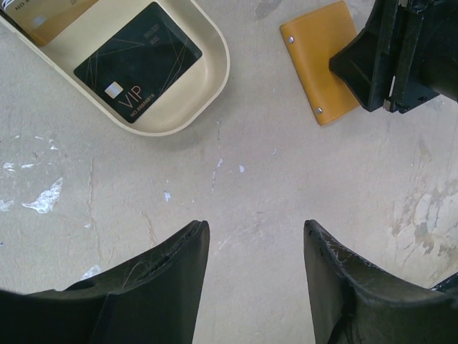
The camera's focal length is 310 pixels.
Query: The card holder seen at [320, 32] doesn't move. Which way, right or left, does the black VIP card need to travel in the image to reach it?
Result: right
Query: Would the gripper fingertips be able to reach the cream oval tray seen at [158, 116] by moving at most 28 cm in a straight line?
Result: yes
Query: As seen in the frame, should the black VIP card be carried up or down to reach the cream oval tray seen at [158, 116]?
Result: down
Query: To reach the cream oval tray seen at [158, 116] in this image, which way should the card holder seen at [320, 32] go vertically?
Result: down
